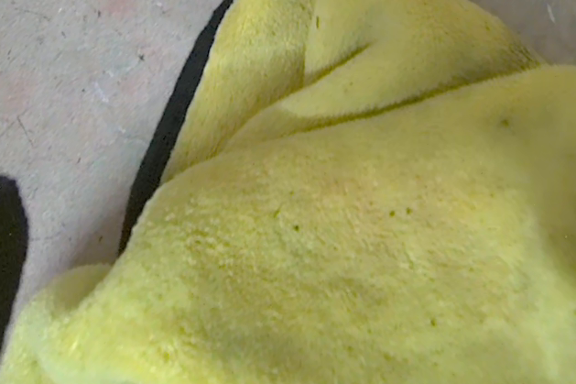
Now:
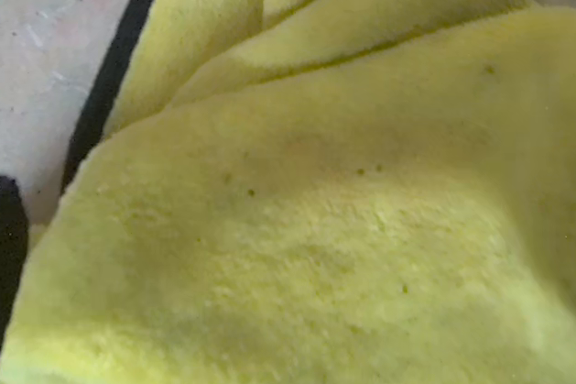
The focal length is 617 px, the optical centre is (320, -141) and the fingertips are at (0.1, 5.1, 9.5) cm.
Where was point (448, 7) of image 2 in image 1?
[468, 67]
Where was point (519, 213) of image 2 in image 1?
[532, 250]
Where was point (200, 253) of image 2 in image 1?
[253, 279]
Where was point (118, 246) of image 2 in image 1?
[184, 268]
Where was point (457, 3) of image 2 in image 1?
[476, 63]
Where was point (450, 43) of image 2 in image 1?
[470, 98]
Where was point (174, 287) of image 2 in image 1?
[230, 307]
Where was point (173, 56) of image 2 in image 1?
[223, 111]
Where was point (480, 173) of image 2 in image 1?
[498, 217]
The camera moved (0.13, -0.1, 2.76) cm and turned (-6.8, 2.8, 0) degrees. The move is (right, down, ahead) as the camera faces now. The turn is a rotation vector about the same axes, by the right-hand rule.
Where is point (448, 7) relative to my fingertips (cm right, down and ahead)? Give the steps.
Same point in image 1: (468, 67)
Lens distortion: small, but non-square pixels can throw off triangulation
Depth ≈ 15.3 cm
Right of the camera ≈ 3.2 cm
Down from the camera ≈ 3.4 cm
Offset = (right, down, depth) − fingertips = (3.2, 3.4, 15.3) − (0.1, 5.1, 9.5) = (3.1, -1.7, 5.8) cm
Between the fingers? no
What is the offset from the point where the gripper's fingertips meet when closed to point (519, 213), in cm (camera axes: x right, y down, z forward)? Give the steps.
Same point in image 1: (532, 250)
Lens distortion: small
Corrected for the turn = (532, 250) rotated by (6.8, -2.8, 0) degrees = (487, 149)
Shift in y = 149 − 213 = -64 px
Pixels from centre = 149 − (-141) = 290 px
Depth = (focal length × move down − pixels from centre × move ahead) ÷ shift = (617 × (-0.1) − 290 × 2.76) ÷ (-64) = (-61.7 − 800.4) ÷ (-64) = -862.1 ÷ (-64) = 13.5 cm
Right of the camera ≈ 4.4 cm
Down from the camera ≈ 7.2 cm
Offset = (right, down, depth) − fingertips = (4.4, 7.2, 13.5) − (0.1, 5.1, 9.5) = (4.3, 2.1, 4.0) cm
Between the fingers? no
